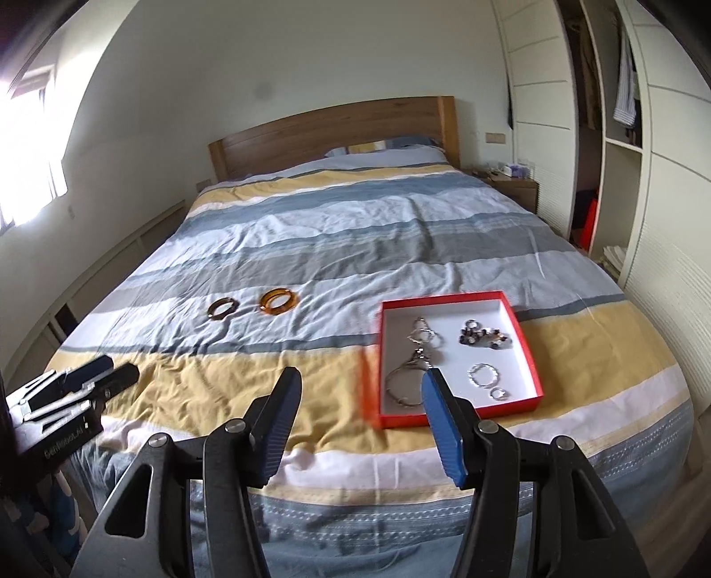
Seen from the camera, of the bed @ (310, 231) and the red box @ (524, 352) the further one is the bed.
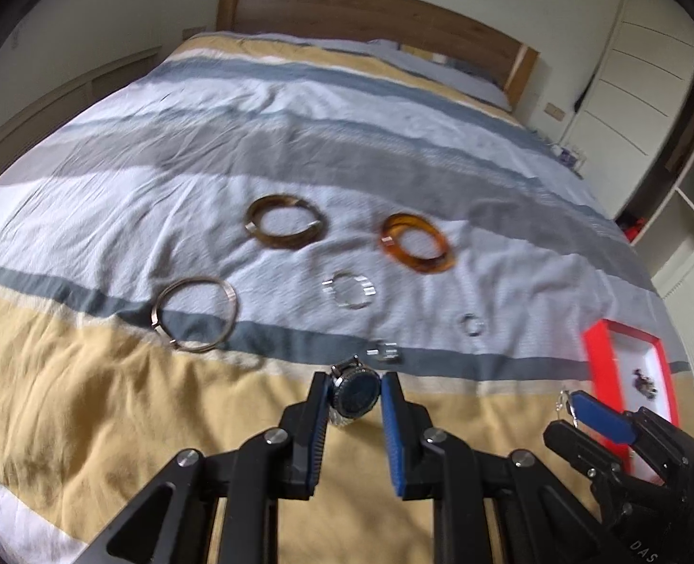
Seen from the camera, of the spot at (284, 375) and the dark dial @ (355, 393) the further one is the spot at (284, 375).
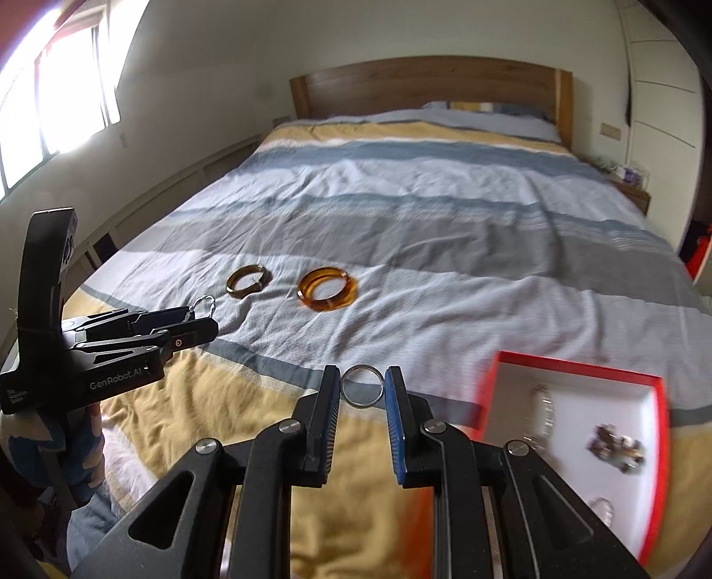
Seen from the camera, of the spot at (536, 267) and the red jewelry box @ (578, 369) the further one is the spot at (536, 267).
